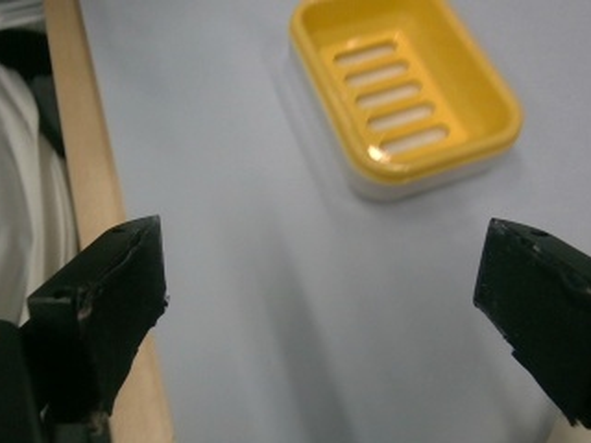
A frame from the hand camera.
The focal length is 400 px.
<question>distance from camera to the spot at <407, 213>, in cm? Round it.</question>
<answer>About 22 cm</answer>
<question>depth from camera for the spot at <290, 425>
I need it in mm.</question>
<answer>About 182 mm</answer>
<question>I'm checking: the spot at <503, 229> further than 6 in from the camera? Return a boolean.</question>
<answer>False</answer>
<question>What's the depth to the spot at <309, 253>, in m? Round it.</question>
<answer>About 0.21 m</answer>
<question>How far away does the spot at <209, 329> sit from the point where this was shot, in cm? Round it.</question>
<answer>About 20 cm</answer>
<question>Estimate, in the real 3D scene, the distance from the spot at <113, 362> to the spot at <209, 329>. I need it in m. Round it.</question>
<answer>About 0.14 m</answer>
